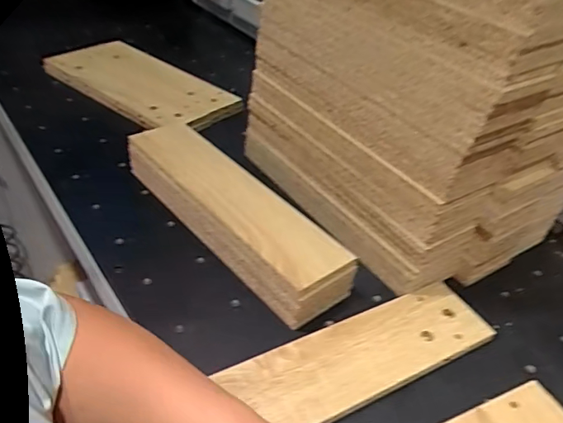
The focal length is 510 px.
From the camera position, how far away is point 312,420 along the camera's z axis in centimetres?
46.8

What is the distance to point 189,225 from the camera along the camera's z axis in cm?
65.4

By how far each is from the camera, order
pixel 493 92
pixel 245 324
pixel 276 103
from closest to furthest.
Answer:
1. pixel 493 92
2. pixel 245 324
3. pixel 276 103

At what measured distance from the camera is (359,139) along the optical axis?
608 mm

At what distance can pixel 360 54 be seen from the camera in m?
0.562

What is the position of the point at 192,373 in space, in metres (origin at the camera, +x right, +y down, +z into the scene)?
(-0.068, 0.124, 0.386)

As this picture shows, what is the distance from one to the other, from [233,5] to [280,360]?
0.890 metres

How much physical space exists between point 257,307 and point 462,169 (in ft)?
0.881

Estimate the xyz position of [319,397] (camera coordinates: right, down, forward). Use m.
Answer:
(0.036, 0.179, 0.486)

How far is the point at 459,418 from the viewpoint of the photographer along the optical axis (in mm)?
486

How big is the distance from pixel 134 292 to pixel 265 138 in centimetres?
30.1

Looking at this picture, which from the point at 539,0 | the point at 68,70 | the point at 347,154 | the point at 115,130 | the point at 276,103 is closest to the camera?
the point at 539,0

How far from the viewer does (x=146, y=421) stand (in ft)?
1.173

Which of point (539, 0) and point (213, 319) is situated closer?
point (539, 0)

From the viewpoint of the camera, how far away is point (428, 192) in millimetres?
538

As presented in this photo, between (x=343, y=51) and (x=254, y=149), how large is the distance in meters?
0.249

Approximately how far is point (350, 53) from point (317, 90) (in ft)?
0.261

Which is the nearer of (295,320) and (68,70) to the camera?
(295,320)

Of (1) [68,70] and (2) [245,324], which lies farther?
(1) [68,70]

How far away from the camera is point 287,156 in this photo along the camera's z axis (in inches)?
28.49

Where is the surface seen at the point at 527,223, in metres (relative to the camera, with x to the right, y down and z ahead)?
(0.314, 0.015, 0.644)

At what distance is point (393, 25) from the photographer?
1.699 feet

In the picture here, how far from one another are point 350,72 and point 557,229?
41.8cm
